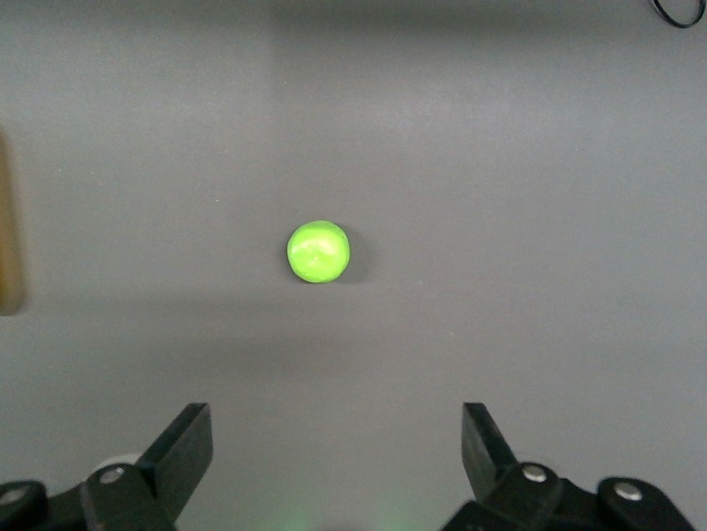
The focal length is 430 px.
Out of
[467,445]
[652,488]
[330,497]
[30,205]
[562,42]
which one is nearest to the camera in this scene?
[652,488]

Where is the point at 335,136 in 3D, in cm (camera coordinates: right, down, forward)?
(-2.7, -16.7, 54.6)

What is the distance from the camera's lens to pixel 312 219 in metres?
0.569

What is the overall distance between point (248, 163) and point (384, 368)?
0.339 m

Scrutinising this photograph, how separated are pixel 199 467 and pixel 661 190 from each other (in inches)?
25.09

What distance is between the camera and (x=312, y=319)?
0.598 meters

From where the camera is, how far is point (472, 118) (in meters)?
0.540

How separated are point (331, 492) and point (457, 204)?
1.556 ft

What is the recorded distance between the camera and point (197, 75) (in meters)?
0.531

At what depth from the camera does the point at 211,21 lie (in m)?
0.518

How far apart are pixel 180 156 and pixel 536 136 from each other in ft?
1.506

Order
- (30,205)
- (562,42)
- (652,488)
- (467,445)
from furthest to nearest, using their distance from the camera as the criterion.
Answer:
(30,205)
(562,42)
(467,445)
(652,488)

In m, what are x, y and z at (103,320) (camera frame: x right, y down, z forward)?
(-0.359, 0.075, 0.601)

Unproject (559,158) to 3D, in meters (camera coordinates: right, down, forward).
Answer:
(0.263, -0.140, 0.550)

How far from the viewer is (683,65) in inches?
20.73

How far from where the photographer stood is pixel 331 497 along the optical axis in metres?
0.660

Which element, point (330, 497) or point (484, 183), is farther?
point (330, 497)

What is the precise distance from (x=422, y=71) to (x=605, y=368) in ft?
1.591

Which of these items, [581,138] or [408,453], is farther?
[408,453]

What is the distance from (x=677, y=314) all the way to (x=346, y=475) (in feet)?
1.745

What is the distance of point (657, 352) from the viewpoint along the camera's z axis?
0.604 metres

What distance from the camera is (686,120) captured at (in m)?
0.539
